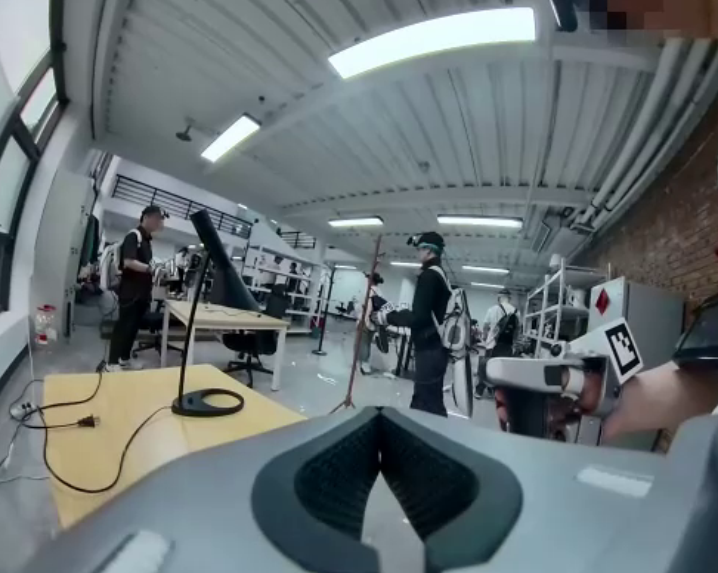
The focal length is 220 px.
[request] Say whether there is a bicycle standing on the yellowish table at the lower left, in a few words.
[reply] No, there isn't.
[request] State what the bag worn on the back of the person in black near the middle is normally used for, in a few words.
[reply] Carrying belongings
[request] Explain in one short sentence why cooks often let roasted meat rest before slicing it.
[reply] Resting helps the meat keep its juices when it is cut.
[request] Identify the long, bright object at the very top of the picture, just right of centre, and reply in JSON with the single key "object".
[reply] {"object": "ceiling light"}
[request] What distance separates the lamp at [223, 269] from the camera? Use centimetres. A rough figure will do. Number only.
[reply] 53
